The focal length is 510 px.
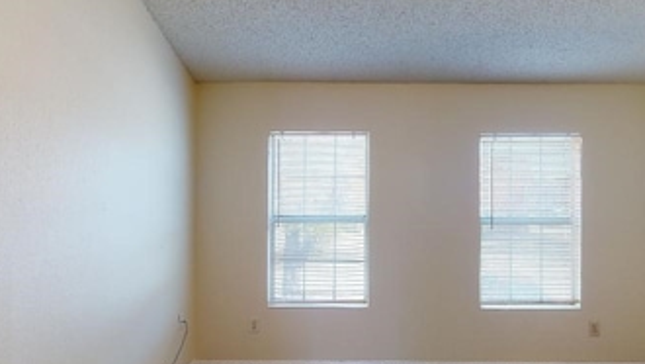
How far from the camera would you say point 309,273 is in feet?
14.2

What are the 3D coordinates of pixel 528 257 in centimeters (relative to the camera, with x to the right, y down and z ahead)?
(175, 64, 415)

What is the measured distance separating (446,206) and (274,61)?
5.78ft

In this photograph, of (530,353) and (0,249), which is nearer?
(0,249)

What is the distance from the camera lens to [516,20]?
127 inches

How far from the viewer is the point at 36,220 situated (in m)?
2.03

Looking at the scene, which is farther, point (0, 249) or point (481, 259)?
point (481, 259)

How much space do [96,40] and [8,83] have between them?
0.77m

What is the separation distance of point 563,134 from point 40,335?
3903 millimetres

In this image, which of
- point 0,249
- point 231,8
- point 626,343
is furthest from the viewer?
point 626,343

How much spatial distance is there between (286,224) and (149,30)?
179 centimetres

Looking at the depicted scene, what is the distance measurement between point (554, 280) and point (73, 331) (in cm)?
356

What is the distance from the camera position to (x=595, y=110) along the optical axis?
416cm

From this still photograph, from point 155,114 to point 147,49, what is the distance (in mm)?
390

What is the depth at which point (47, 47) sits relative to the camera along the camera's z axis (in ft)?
7.19

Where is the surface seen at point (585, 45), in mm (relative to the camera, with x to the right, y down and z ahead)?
(1823, -921, 3521)

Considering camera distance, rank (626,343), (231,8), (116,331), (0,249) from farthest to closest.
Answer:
(626,343) > (231,8) > (116,331) > (0,249)

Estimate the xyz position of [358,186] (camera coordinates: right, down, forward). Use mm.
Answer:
(324, 59, 4336)

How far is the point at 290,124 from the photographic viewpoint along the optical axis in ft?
14.4

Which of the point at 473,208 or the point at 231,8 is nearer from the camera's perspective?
the point at 231,8

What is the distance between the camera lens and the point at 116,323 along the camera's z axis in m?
2.72

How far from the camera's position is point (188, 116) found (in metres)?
4.23

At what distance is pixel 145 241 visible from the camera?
10.6ft
